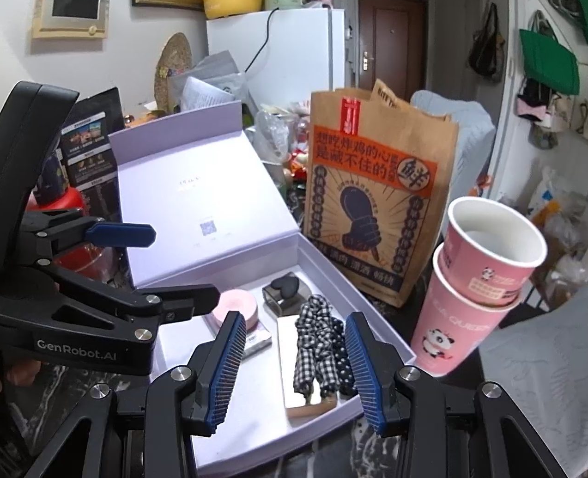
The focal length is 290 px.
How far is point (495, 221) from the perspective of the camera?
199 millimetres

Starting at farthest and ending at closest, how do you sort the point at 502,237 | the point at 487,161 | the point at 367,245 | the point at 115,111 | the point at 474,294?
the point at 487,161 → the point at 115,111 → the point at 367,245 → the point at 502,237 → the point at 474,294

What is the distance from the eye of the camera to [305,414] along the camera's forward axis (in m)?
0.22

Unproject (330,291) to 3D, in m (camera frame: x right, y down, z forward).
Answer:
(0.044, 0.063, 0.335)

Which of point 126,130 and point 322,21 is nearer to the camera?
point 126,130

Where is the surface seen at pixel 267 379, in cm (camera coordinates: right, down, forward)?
(-2.7, 14.2, 26.4)

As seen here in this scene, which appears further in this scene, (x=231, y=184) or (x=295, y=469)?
(x=231, y=184)

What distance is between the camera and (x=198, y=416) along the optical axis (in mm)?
64

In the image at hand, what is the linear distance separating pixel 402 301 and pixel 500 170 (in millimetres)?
1795

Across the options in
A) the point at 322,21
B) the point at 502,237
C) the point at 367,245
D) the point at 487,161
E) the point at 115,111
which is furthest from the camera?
the point at 487,161

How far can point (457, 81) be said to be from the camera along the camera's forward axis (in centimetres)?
209.5

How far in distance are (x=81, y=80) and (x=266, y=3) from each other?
708 mm

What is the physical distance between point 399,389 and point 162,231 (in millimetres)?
336

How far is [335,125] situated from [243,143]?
214mm

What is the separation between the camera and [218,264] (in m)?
0.34

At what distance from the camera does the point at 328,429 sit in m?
0.21

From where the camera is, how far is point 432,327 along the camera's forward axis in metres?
0.22

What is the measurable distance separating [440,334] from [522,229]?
11.4 centimetres

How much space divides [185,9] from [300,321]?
1151 mm

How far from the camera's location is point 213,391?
73 millimetres

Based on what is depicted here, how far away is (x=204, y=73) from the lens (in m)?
0.55

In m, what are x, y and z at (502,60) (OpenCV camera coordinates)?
(1.359, -1.174, 1.209)

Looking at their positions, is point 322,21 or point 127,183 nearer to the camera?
point 127,183
